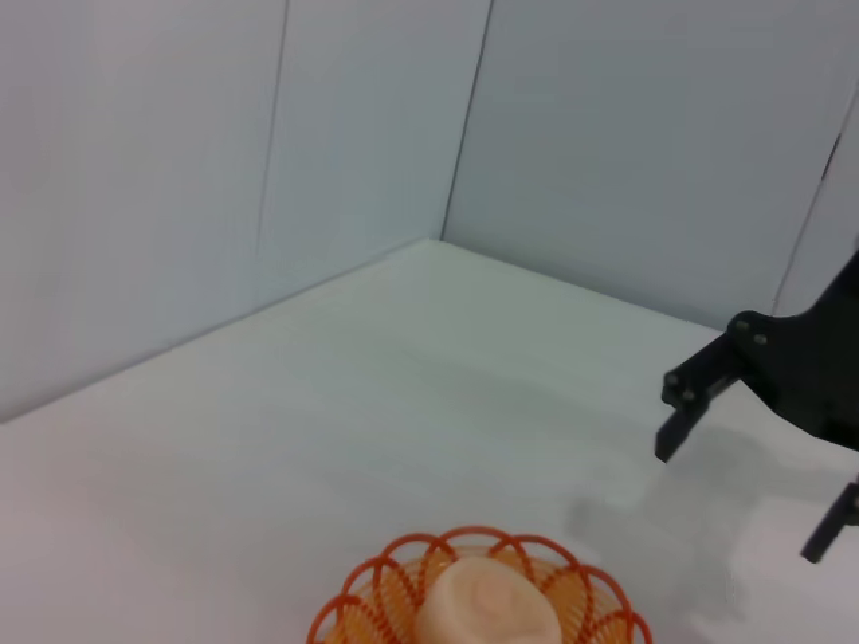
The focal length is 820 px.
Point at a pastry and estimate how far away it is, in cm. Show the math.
Pixel: (485, 608)
Opposite edges: (426, 599), (546, 599)
Size in the image = 546 - 426 = 120 px
True size ≈ 5.2 cm
Depth = focal length × true size / size in the image = 820 × 5.2 / 120 = 35.5 cm
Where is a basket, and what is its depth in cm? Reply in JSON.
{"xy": [361, 603], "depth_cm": 35.0}
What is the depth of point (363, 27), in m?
0.699
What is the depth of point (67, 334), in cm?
51.6
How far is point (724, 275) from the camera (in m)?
0.904
